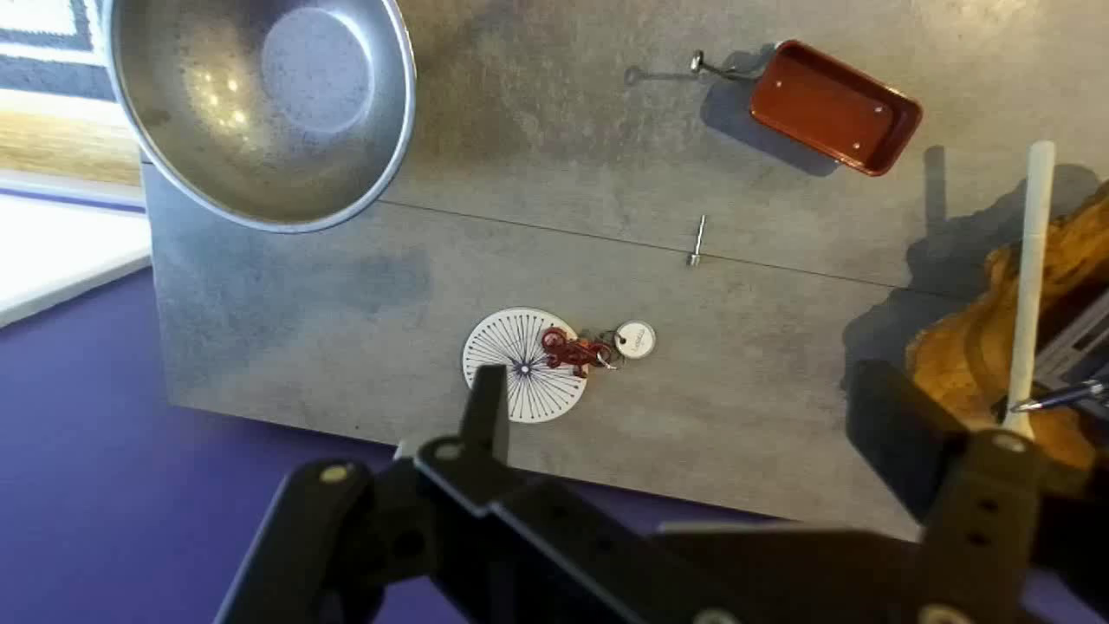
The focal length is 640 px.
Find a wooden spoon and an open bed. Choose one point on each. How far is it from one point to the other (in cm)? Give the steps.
Wooden spoon: pixel (1031, 276), depth ≈ 38.3 cm
Open bed: pixel (837, 108), depth ≈ 40.8 cm
Gap in the image plane ≈ 15.3 cm
Depth gap = 40.8 - 38.3 = 2.5 cm
Distance = √(gap in the image plane² + depth gap²) = √(15.3² + 2.5²) = 15.5 cm
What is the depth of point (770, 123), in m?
0.41
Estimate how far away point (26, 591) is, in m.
0.42
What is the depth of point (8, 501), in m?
0.49
